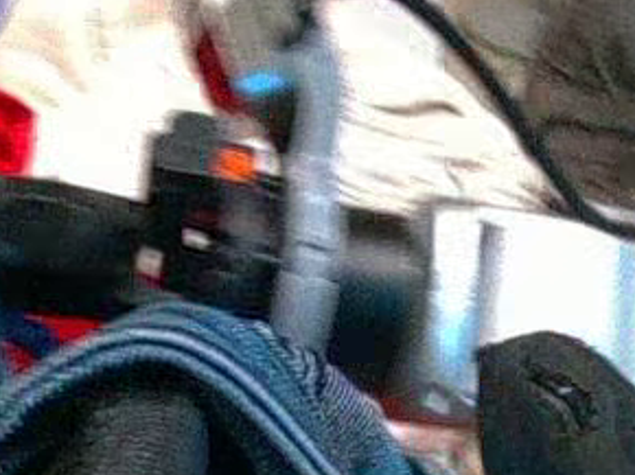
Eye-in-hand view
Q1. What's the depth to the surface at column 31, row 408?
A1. 8.1 cm.

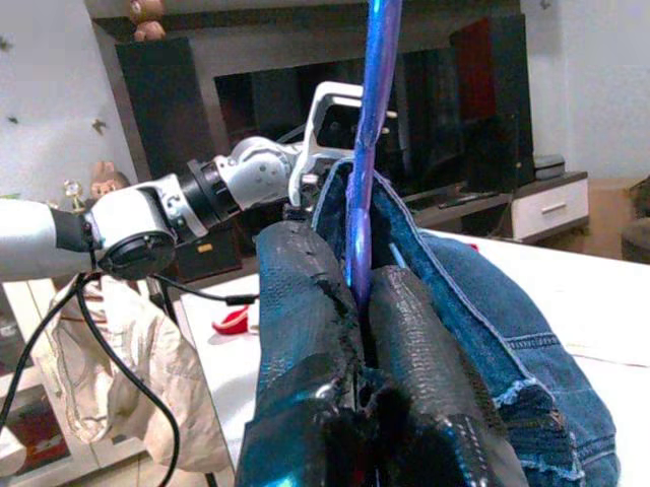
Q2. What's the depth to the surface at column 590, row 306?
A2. 57.9 cm.

